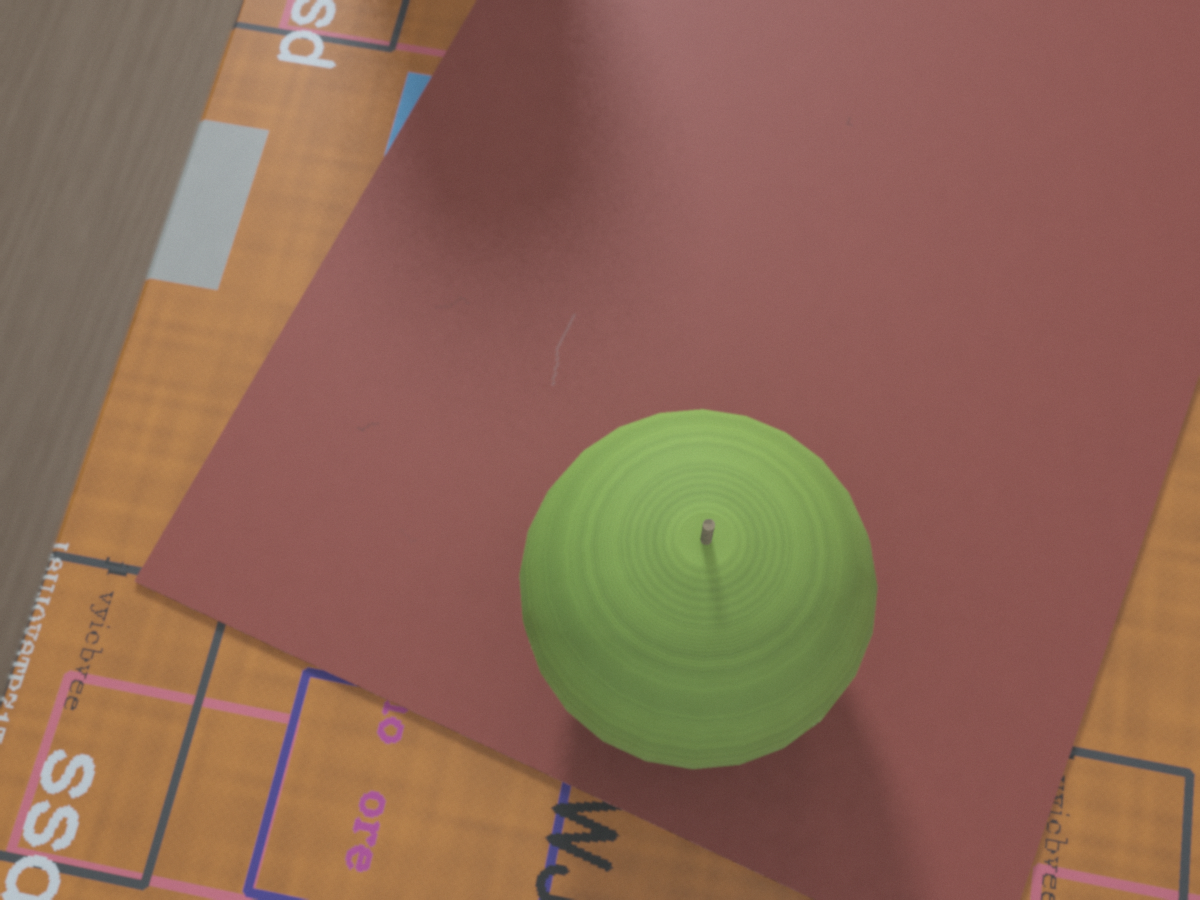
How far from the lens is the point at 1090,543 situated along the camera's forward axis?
1.230 feet

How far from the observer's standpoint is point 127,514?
38.3 cm

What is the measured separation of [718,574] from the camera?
0.295m

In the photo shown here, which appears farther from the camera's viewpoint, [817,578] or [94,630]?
[94,630]

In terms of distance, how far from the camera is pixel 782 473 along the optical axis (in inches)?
12.15

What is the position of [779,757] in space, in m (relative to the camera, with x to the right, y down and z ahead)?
(0.045, 0.077, 0.357)

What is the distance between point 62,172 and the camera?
150.6 centimetres

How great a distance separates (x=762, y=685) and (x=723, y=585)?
0.075 ft

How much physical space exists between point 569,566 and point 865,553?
0.217ft

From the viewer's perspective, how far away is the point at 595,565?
0.990 ft

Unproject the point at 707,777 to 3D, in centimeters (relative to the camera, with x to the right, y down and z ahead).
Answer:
(2.7, 8.1, 35.5)

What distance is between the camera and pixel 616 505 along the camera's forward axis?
0.305 metres

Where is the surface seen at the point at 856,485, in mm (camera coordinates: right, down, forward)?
(68, 9, 381)

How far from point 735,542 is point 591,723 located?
0.055 meters

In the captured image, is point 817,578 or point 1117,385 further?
point 1117,385

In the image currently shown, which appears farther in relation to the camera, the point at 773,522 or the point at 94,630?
the point at 94,630

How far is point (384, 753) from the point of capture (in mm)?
360

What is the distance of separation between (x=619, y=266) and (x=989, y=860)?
18.5 cm

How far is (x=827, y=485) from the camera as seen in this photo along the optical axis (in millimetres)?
315

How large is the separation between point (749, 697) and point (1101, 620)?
0.120 metres
